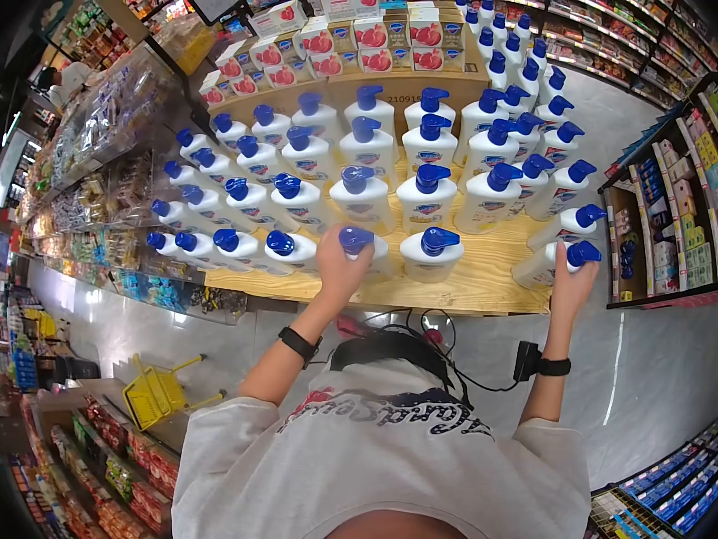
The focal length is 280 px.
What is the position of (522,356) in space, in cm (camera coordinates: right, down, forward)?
(27.9, 15.1, 39.7)

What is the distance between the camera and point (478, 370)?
54.56 inches

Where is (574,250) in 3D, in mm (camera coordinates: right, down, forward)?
(340, -29, 338)

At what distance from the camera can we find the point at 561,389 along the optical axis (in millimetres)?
325

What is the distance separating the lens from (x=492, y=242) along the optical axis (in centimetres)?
59.2

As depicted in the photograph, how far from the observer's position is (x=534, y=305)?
0.546 m

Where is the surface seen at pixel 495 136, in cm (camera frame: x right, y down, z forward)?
(24.0, -23.5, 40.3)

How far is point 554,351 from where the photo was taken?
341mm

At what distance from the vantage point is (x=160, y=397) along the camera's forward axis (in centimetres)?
102.9

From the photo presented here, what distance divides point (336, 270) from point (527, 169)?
376mm

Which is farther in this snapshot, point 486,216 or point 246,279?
point 246,279

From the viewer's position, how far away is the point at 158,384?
1.043 metres

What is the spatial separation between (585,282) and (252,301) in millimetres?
1028

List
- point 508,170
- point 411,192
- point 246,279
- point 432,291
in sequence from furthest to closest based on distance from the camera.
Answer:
point 246,279
point 432,291
point 411,192
point 508,170

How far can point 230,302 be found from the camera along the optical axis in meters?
0.995

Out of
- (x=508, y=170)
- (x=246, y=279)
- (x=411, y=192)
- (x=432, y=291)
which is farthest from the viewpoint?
(x=246, y=279)

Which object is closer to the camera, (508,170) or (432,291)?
(508,170)

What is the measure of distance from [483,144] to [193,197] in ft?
1.932

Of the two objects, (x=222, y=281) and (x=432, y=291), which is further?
(x=222, y=281)

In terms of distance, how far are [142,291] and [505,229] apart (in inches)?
59.91

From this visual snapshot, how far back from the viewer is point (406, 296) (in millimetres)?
606

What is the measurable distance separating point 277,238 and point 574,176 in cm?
55.4

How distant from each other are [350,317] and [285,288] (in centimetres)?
82.3
